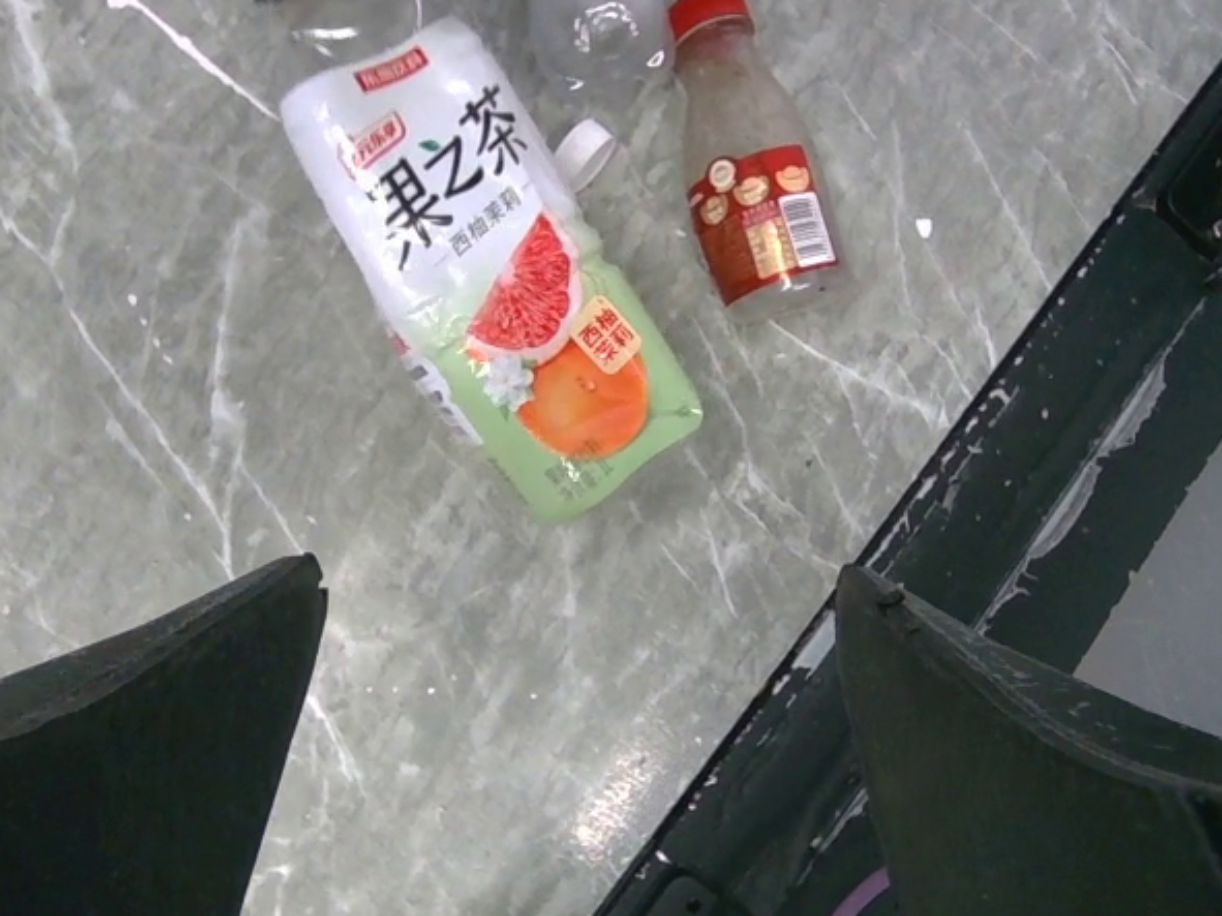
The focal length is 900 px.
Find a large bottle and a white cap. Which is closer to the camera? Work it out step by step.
Large bottle: at (532, 348), depth ≈ 31.8 cm
White cap: at (586, 147), depth ≈ 38.8 cm
Compare the depths: 31.8 < 38.8
Closer: large bottle
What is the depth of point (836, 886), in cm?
40.4
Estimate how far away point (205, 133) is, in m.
0.387
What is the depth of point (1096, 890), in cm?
6.8
